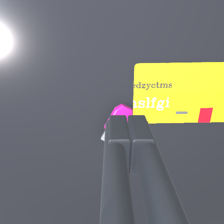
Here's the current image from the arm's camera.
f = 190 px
1. Identify whichever of the point at (36, 93) and the point at (152, 0) lies farther from the camera. Use a full sentence.
Comparing how far the point at (36, 93) and the point at (152, 0) are from the camera, the farther is the point at (36, 93).
2. What distance is the card at (184, 91) from the camera at? Use a full sentence.
The distance between the camera and the card at (184, 91) comes out to 0.159 m.
3. When you look at this photo, can you tell me which of the two, the point at (66, 104) or the point at (70, 184), is positioned farther away from the camera that took it? Use a full sentence.
In this photo, of the point at (66, 104) and the point at (70, 184), the more distant one is the point at (70, 184).
4. does the point at (68, 213) sit further than 0.1 m away from the lens
Yes
